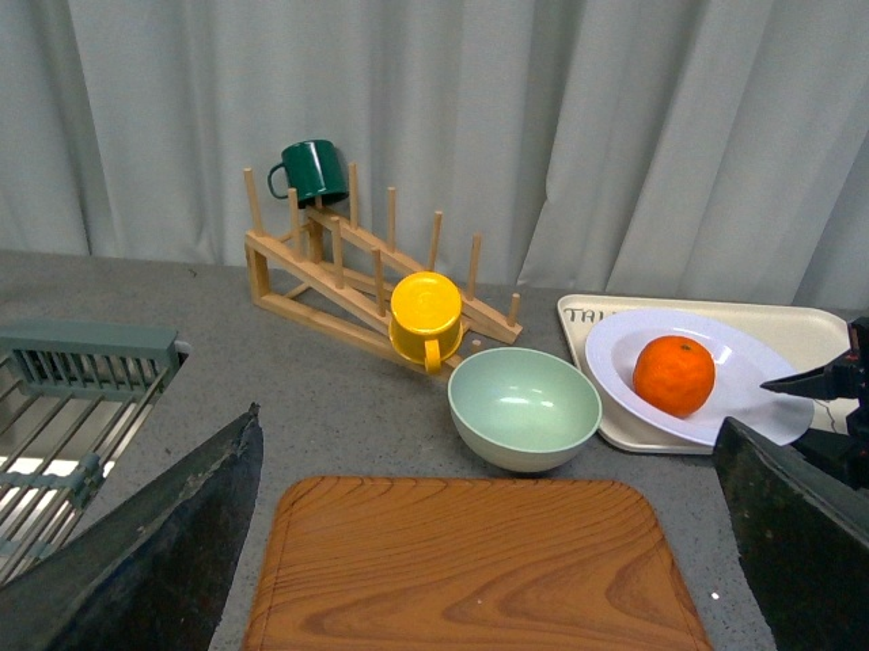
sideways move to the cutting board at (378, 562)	0.050 metres left
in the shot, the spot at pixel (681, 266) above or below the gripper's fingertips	above
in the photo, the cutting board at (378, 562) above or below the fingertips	below
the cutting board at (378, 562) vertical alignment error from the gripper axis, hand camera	0.269 metres down
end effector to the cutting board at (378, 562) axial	0.175 metres
